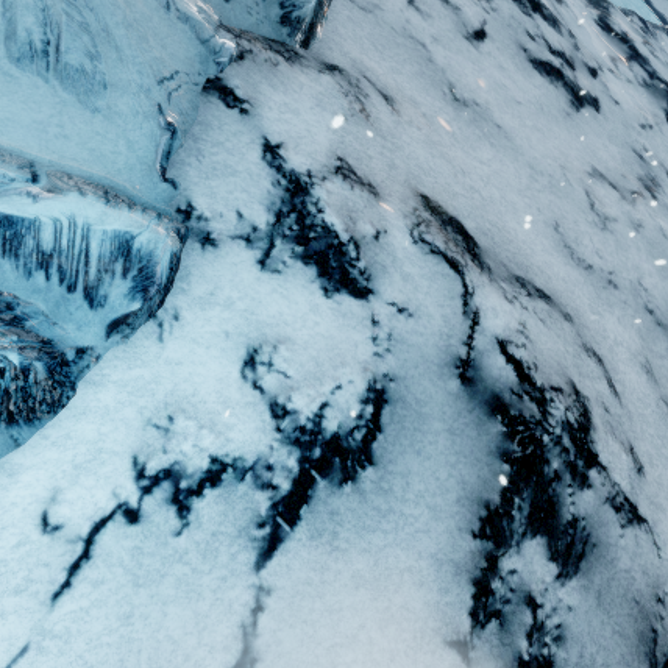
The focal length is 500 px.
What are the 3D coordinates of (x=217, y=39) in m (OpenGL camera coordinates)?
(-1.01, 2.55, -4.12)

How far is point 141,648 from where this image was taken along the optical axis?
2575 mm

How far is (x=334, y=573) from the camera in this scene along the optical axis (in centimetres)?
327

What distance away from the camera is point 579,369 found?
17.4 feet

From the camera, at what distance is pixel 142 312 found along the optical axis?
2983 mm

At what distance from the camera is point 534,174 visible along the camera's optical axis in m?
7.25

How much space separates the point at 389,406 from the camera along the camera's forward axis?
151 inches

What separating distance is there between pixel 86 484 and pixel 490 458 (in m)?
2.95

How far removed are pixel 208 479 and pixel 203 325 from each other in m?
0.94

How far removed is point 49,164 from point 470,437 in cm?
355

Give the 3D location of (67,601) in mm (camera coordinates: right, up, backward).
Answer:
(-1211, -1207, -2468)

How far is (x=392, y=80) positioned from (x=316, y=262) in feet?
12.2

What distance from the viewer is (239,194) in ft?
12.3

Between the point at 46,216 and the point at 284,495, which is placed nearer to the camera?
the point at 46,216

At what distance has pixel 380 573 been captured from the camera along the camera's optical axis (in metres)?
3.44

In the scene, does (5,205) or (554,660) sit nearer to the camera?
(5,205)

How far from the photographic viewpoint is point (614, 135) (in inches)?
421

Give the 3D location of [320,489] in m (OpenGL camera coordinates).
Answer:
(-0.08, -0.98, -3.35)

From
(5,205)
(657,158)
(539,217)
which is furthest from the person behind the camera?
(657,158)

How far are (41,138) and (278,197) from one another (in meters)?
1.62

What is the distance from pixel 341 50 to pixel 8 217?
4.65m

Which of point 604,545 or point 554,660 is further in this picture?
point 604,545

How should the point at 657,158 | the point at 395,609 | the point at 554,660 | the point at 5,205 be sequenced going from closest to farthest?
the point at 5,205
the point at 395,609
the point at 554,660
the point at 657,158
